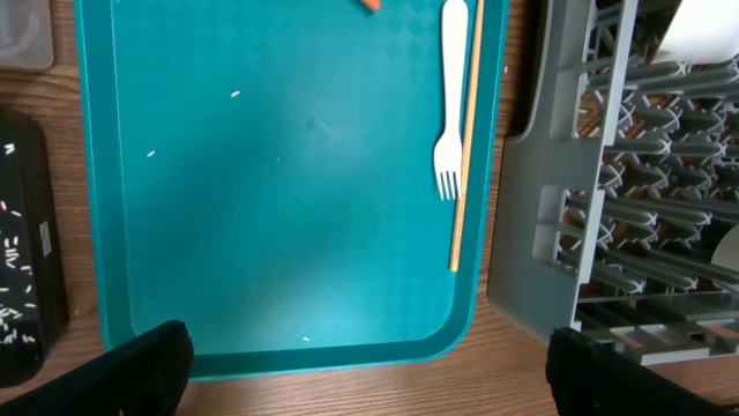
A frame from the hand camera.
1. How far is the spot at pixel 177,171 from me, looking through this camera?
27.8 centimetres
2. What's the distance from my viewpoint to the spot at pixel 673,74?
26.7 centimetres
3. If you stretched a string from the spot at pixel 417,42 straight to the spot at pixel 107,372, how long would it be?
29.6 centimetres
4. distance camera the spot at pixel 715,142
36.7 centimetres
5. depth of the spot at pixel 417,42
29.9 centimetres
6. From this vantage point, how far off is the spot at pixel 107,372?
6.6 centimetres
